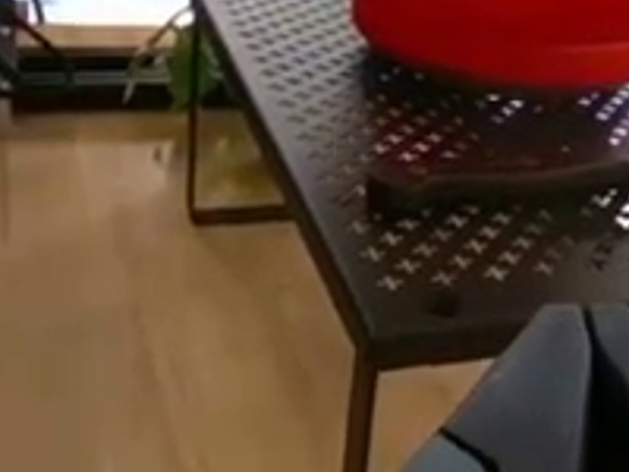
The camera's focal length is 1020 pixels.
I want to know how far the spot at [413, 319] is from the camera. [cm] 27.3 cm, roughly.
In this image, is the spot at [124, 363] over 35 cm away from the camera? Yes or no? Yes
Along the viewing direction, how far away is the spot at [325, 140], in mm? 377 mm.
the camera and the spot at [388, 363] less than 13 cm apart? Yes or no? No
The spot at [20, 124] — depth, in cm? Roughly 69.6 cm.
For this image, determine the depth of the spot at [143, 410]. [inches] The depth is 18.0 in.
